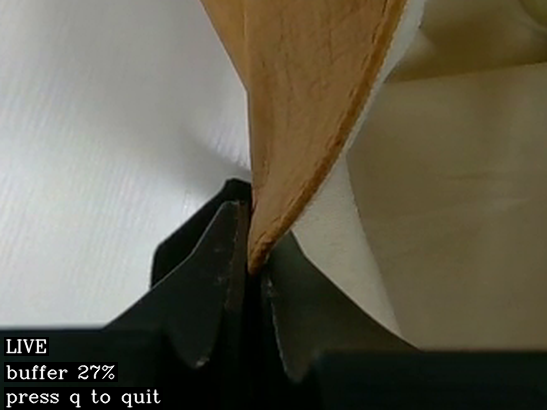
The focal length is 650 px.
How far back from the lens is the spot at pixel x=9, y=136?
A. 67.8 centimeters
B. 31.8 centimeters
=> B. 31.8 centimeters
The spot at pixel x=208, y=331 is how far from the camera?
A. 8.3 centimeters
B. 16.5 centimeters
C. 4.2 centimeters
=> A. 8.3 centimeters
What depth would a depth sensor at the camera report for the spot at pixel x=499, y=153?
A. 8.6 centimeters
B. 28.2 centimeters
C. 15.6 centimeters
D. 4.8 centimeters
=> B. 28.2 centimeters
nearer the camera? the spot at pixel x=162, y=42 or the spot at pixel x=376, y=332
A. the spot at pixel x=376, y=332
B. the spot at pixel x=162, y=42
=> A. the spot at pixel x=376, y=332
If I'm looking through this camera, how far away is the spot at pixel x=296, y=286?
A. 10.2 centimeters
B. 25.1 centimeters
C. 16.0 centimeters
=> A. 10.2 centimeters
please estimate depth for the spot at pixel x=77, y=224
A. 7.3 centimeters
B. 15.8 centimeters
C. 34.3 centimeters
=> C. 34.3 centimeters
